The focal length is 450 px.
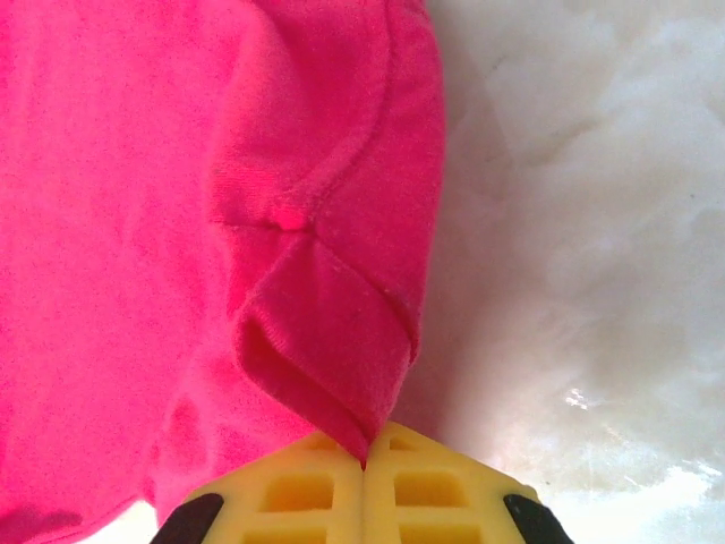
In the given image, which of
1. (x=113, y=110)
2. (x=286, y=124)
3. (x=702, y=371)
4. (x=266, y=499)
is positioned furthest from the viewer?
(x=113, y=110)

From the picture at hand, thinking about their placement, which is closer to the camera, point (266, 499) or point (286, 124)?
point (266, 499)

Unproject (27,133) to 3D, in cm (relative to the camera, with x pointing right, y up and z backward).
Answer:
(-20.1, 8.6, -26.5)

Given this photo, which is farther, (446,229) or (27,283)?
(27,283)

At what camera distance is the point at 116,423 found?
9.58 inches

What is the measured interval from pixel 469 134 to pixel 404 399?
87 millimetres

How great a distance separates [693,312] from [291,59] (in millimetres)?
131

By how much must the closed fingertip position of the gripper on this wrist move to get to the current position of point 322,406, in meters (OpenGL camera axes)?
(-0.008, 0.011, 0.011)

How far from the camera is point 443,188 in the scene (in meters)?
0.134

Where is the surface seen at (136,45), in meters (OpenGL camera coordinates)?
(-0.103, 0.105, -0.201)

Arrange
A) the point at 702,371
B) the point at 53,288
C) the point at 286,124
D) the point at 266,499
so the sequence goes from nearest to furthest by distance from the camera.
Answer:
1. the point at 266,499
2. the point at 702,371
3. the point at 286,124
4. the point at 53,288

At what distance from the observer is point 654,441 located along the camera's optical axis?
0.111 meters

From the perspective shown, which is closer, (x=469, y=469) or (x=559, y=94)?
(x=469, y=469)

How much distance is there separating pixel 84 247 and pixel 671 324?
26.6 cm

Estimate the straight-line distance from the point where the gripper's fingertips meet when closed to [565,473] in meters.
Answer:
0.067

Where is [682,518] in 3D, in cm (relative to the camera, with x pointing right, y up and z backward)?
(8.0, -6.0, -11.0)

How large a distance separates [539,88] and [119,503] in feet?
0.956

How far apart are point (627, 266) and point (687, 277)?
0.013 metres

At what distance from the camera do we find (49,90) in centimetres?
24.7

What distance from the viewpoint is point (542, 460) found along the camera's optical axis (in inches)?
5.00

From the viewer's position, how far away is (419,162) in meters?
0.122

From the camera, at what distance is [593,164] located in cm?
11.1

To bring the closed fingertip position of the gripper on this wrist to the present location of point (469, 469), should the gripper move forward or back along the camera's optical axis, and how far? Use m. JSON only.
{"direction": "back", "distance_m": 0.024}

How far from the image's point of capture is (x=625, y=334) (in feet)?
0.367

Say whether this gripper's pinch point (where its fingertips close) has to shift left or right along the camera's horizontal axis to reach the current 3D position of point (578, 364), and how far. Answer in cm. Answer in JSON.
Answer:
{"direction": "right", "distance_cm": 5.7}

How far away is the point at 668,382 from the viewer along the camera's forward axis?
108 mm
